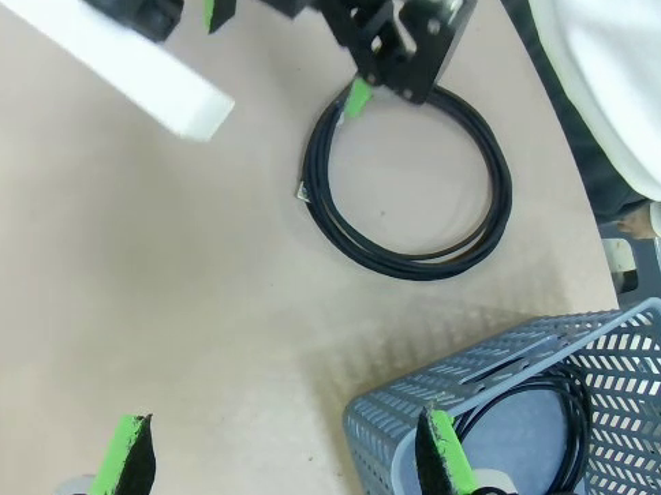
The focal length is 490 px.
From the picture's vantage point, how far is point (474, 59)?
405 mm

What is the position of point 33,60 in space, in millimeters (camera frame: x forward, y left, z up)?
(311, 223, 149)

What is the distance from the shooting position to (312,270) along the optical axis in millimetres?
348

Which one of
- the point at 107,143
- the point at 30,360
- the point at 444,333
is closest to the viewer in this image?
the point at 30,360

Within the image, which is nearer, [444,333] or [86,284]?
[86,284]

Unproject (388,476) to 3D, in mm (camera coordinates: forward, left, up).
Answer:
(246, -33, -123)

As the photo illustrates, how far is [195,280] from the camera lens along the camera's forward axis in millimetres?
327

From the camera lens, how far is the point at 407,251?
368mm

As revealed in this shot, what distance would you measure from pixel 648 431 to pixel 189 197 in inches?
15.25

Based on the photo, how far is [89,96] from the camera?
0.320m

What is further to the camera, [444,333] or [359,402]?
[444,333]

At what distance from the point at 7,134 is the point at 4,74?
0.053m

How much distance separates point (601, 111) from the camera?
40.1 cm

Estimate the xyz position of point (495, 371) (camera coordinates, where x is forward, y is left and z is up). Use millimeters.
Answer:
(280, -100, -73)

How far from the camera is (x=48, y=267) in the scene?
30.1cm

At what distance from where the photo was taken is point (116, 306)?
0.311 metres

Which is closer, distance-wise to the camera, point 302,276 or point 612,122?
point 302,276

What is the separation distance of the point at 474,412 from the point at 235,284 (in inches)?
8.14

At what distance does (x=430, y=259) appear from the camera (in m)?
0.371

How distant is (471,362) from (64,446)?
0.293 metres

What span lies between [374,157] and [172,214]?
0.155m

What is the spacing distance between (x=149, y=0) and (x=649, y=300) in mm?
317

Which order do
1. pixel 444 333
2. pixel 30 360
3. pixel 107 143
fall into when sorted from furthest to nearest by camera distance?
pixel 444 333 → pixel 107 143 → pixel 30 360
